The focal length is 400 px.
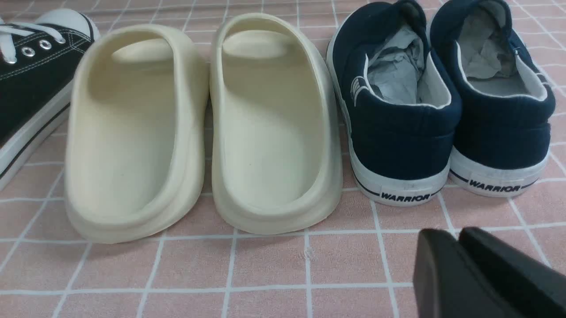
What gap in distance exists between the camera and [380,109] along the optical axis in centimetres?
25.7

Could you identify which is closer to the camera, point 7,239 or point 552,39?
point 7,239

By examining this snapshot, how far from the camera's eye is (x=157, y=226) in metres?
0.27

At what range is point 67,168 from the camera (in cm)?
28.2

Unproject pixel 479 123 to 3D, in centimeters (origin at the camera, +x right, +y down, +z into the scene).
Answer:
(12.5, -2.9, 26.9)

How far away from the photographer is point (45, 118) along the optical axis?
14.12 inches

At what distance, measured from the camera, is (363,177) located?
0.29 m

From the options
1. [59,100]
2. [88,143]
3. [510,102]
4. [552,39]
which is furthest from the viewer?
[552,39]

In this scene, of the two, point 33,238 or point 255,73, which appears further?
point 255,73

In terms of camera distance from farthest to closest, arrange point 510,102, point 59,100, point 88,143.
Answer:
point 59,100 > point 88,143 > point 510,102

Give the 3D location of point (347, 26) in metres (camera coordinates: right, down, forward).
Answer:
(0.051, -0.126, 0.362)

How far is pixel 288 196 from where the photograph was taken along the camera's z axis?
28.0 centimetres

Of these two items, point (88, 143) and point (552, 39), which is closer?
point (88, 143)

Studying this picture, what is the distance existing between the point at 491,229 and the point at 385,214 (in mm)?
71

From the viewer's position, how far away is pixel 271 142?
323mm

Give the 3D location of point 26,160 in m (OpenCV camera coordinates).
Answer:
(-0.228, -0.005, 0.347)

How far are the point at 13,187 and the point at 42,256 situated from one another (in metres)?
0.09

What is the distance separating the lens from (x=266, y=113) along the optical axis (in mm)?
349

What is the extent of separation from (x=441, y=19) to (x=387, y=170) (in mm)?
155

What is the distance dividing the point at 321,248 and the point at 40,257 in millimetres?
192

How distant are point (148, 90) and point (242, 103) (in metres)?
0.09

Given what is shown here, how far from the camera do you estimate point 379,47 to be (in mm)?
333
